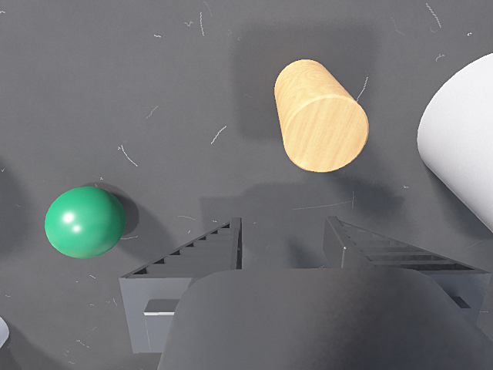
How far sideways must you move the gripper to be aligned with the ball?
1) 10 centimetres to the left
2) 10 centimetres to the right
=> 1
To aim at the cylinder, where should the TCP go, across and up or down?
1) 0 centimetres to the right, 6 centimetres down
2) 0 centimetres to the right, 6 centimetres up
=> 2
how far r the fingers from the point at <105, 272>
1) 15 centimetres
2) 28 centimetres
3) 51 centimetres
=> 1
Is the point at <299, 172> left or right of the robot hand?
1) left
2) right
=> 2
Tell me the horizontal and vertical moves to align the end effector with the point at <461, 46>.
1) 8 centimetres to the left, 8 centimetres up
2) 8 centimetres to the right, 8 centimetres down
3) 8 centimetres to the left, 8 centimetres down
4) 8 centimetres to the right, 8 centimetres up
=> 4
